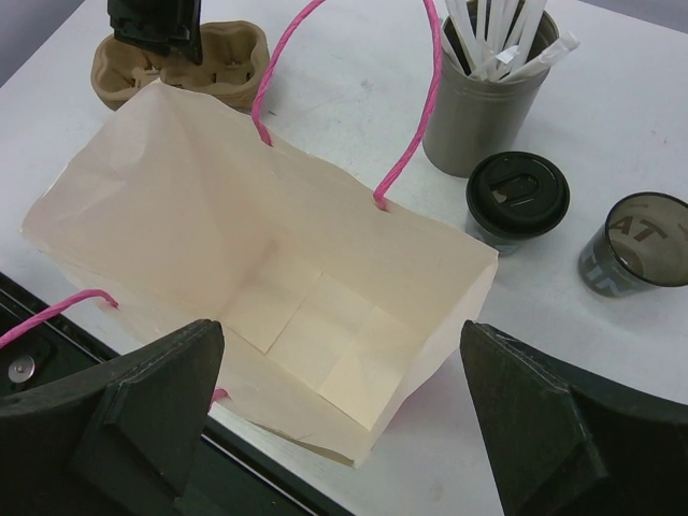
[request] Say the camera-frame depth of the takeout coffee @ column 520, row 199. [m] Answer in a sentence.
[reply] The takeout coffee @ column 520, row 199 sits 0.371 meters from the camera.
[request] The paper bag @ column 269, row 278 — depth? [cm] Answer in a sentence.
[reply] The camera sees the paper bag @ column 269, row 278 at a depth of 47.8 centimeters.
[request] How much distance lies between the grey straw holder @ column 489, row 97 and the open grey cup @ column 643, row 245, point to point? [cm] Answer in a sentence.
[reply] A string stretched from the grey straw holder @ column 489, row 97 to the open grey cup @ column 643, row 245 would measure 22.4 centimeters.
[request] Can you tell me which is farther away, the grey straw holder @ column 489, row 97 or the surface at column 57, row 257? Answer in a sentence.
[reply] Measured from the camera, the farther of the grey straw holder @ column 489, row 97 and the surface at column 57, row 257 is the grey straw holder @ column 489, row 97.
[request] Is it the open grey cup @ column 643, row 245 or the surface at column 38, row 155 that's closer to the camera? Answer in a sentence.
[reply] When the open grey cup @ column 643, row 245 and the surface at column 38, row 155 are compared by distance to the camera, the closer is the open grey cup @ column 643, row 245.
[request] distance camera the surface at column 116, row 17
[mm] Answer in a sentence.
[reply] Along the camera's viewing axis, the surface at column 116, row 17 is 439 millimeters out.
